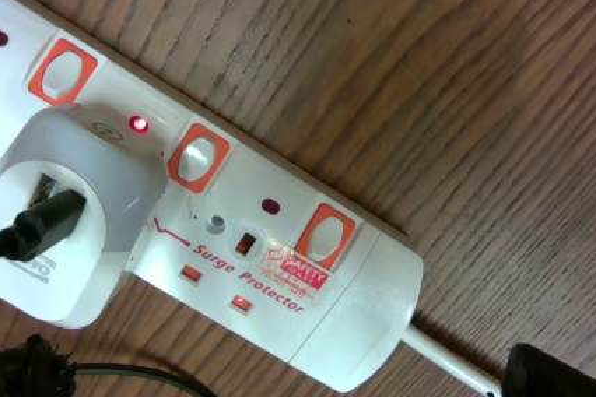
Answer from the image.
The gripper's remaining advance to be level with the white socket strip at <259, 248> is 7 cm.
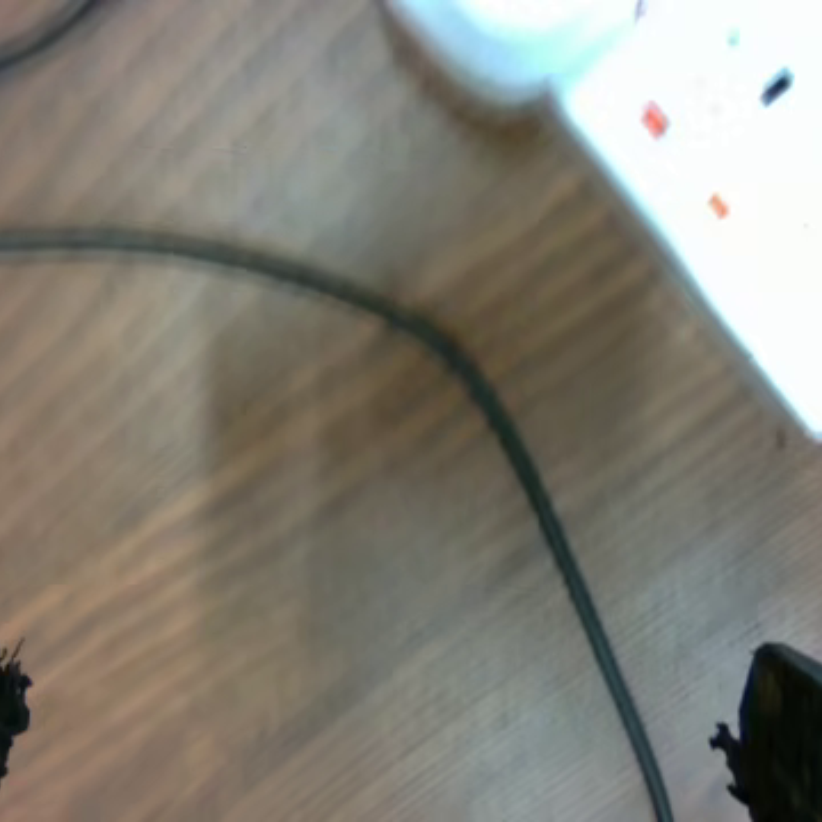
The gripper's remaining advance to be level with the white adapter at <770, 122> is 9 cm.
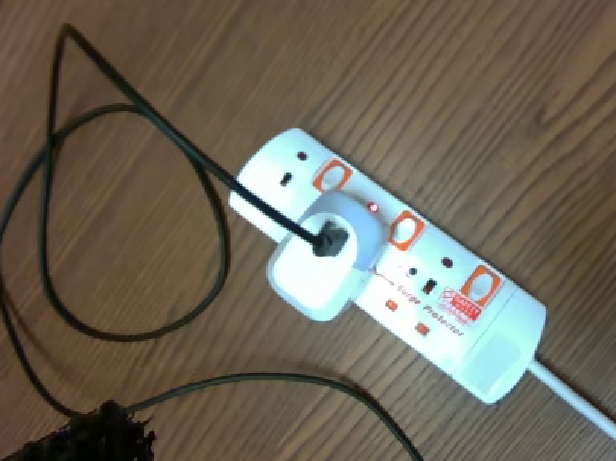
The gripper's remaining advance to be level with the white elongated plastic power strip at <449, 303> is 17 cm.
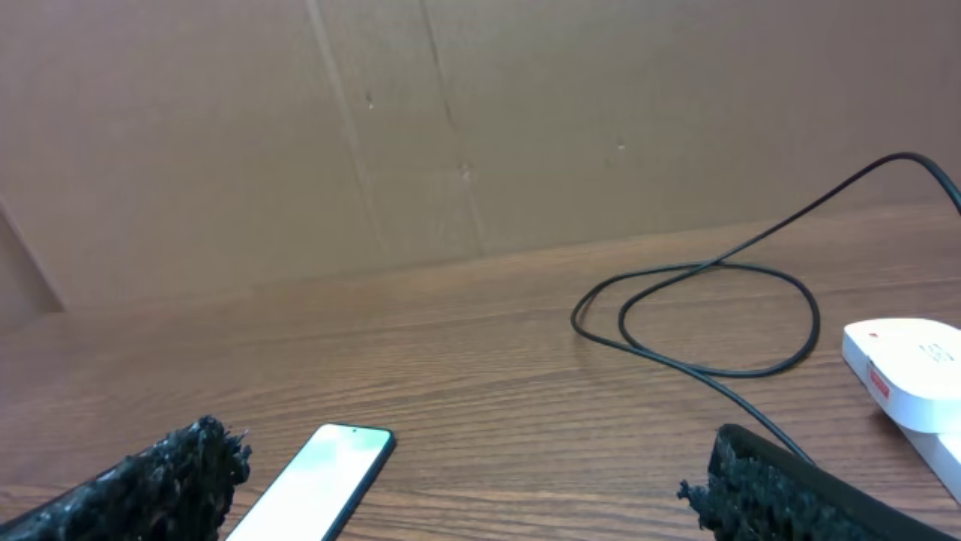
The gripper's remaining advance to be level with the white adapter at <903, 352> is 17 cm.
